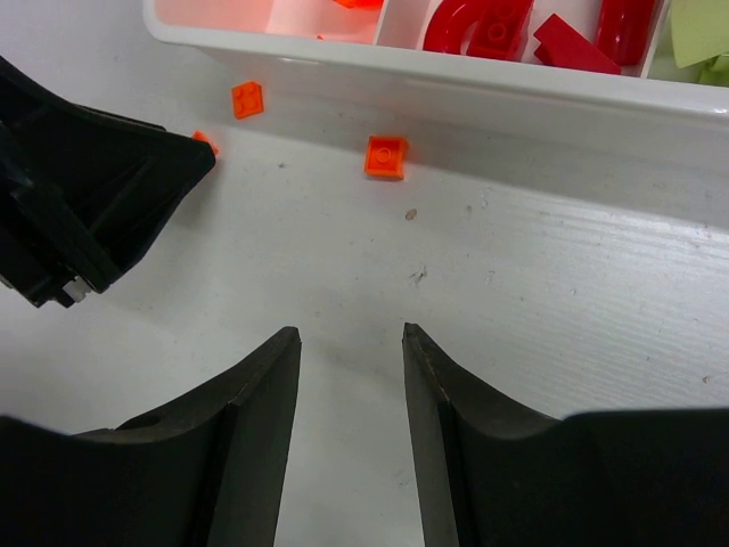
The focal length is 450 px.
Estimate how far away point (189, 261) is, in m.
0.237
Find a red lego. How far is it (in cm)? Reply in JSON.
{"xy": [499, 31], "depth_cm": 15.8}
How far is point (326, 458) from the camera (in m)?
0.205
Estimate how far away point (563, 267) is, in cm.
17.2
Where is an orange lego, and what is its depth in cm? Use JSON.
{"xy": [385, 150], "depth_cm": 19.1}
